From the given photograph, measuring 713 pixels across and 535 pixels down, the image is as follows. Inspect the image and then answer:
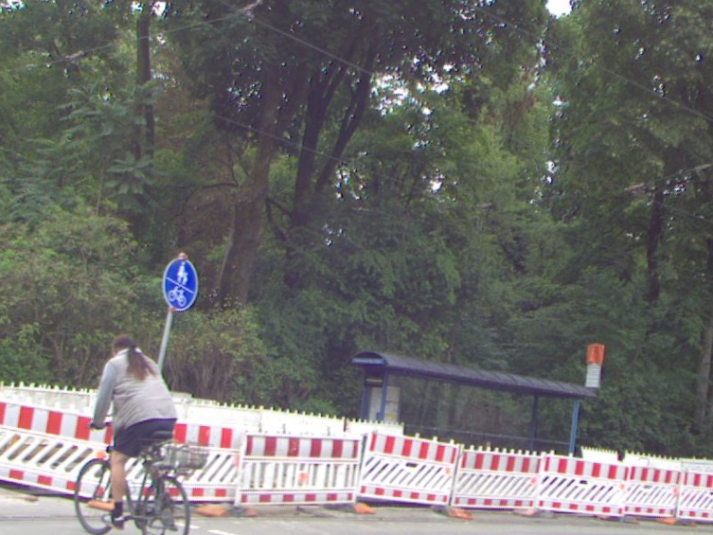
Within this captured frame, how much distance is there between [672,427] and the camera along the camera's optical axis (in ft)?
98.4

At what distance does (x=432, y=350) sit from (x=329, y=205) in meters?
4.90

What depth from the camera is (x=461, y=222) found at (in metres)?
37.1

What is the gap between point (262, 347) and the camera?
20.6 metres

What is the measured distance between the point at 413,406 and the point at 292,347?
5.84m

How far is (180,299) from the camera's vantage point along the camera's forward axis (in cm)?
1110

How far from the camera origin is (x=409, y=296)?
24987 mm

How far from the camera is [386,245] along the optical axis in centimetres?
2484

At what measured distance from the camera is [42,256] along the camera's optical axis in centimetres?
1830

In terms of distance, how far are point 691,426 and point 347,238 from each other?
1273cm

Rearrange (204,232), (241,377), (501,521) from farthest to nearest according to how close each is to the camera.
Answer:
(204,232)
(241,377)
(501,521)

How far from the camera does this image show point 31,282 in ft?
56.4

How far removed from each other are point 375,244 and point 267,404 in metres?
5.84

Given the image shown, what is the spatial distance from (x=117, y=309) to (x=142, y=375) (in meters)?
11.1

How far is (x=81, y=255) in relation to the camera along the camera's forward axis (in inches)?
846

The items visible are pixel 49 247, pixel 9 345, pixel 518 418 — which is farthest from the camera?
pixel 518 418

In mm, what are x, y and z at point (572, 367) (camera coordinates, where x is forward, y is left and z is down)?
(28562, -6642, 2967)

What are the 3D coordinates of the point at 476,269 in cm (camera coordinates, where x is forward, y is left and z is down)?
(2575, -328, 10)

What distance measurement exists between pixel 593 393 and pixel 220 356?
10.3 m

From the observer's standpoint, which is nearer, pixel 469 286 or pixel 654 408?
pixel 469 286

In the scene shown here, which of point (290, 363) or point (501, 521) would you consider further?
point (290, 363)

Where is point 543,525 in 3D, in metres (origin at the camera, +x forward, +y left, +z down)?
(14.72, -3.03, 4.00)
